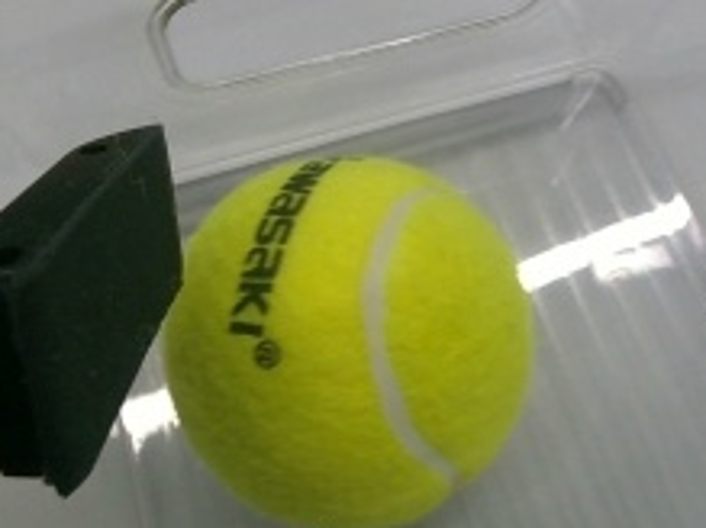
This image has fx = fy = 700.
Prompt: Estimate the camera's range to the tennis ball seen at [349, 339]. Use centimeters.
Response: 10.9 cm

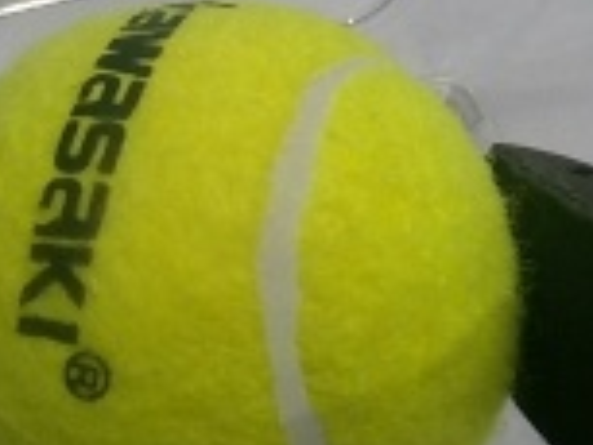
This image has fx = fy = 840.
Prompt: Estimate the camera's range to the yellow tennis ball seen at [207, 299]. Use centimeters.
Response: 7.7 cm

